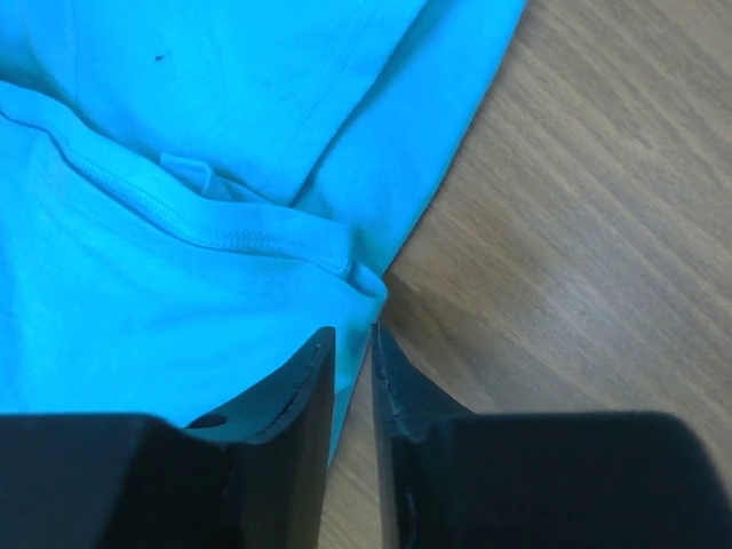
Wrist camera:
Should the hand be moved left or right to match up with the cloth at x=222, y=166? left
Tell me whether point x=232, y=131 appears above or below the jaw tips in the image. above
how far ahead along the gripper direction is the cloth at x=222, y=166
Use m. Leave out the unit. 0.073
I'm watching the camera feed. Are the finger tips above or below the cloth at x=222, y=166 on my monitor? below
